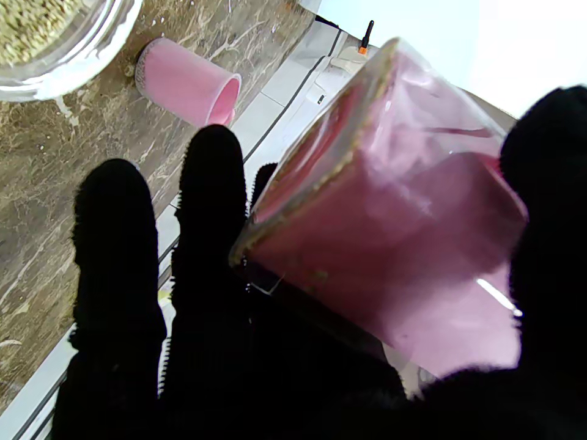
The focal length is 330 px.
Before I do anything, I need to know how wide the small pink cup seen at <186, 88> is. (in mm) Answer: About 56 mm, judging by the image.
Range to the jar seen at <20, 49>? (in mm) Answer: It's roughly 186 mm from the lens.
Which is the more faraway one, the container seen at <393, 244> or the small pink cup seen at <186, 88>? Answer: The small pink cup is farther.
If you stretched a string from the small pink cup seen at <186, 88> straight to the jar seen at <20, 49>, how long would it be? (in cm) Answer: My estimate is 11.8 cm.
